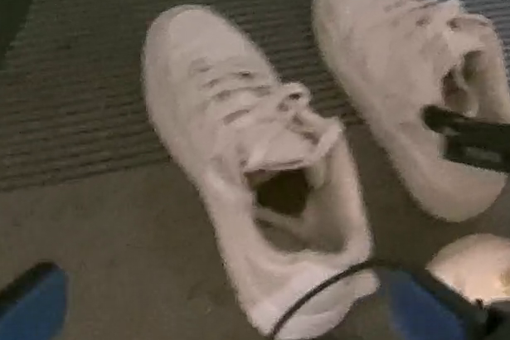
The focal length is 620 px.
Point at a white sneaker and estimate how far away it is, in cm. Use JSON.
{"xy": [273, 172], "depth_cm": 41.9}
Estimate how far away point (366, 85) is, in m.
0.512
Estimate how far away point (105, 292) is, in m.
0.432
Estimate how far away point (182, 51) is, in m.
0.471
